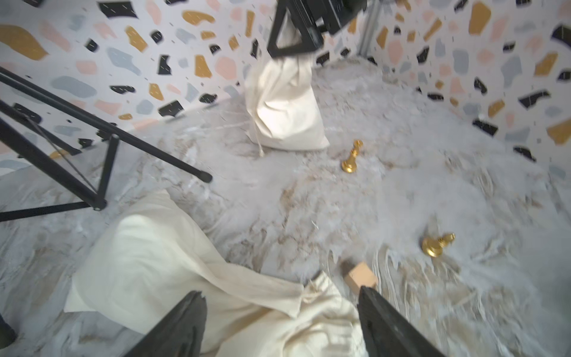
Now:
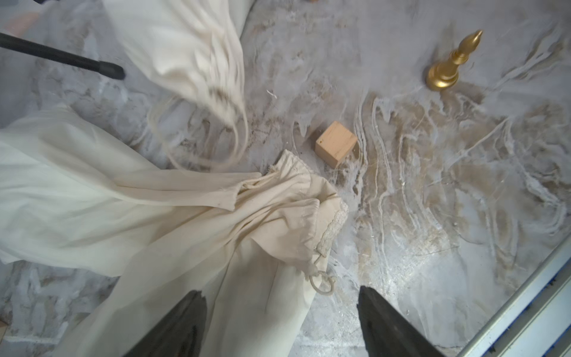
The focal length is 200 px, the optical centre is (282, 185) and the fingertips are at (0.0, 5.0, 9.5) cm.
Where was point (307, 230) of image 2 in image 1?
[347, 349]
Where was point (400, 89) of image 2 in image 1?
[404, 247]
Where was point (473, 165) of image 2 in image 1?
[458, 321]
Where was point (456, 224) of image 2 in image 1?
out of view
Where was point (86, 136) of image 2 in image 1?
[190, 227]
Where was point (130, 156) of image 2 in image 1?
[210, 247]
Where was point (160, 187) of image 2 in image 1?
[241, 284]
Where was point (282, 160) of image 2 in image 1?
[320, 280]
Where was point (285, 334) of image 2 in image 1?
out of view
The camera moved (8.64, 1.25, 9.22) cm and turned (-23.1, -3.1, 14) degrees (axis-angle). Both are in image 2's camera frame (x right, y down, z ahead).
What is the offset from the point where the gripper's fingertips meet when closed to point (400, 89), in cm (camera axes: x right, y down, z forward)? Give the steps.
In image 1: (404, 247)
Lens distortion: small, but non-square pixels can throw off triangulation
Depth ≈ 23.2 cm
Right of the camera ≈ 13.7 cm
Down from the camera ≈ -10.4 cm
Offset = (right, down, depth) - fingertips = (13.7, -10.4, 23.2) - (0.0, 5.0, 9.5) = (13.7, -15.4, 13.7) cm
Would closing now pinch that exact spot? no
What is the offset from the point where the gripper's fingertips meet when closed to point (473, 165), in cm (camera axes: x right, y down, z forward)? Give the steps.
In image 1: (458, 321)
Lens distortion: small, but non-square pixels can throw off triangulation
Depth ≈ 20.8 cm
Right of the camera = (x - centre x) · depth / focal length = (473 - 282) · 20.8 / 200 = 19.9 cm
Down from the camera = (y - centre y) · depth / focal length = (165 - 185) · 20.8 / 200 = -2.1 cm
Offset = (right, down, depth) - fingertips = (19.9, -2.1, 20.8) - (0.0, 5.0, 9.5) = (19.9, -7.1, 11.3) cm
Would closing now pinch that exact spot? no
